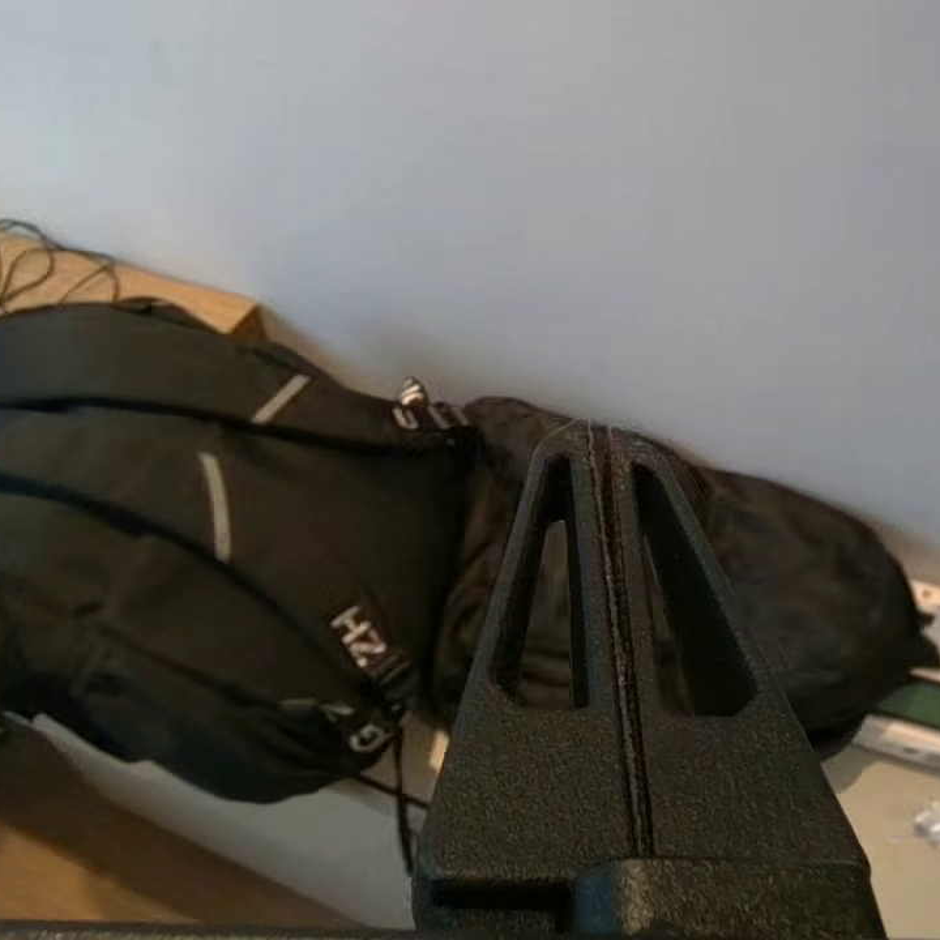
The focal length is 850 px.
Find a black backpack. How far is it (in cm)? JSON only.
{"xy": [153, 517], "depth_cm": 53.4}
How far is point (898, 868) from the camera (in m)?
0.63
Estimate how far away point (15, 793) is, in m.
1.16
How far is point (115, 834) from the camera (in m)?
1.12
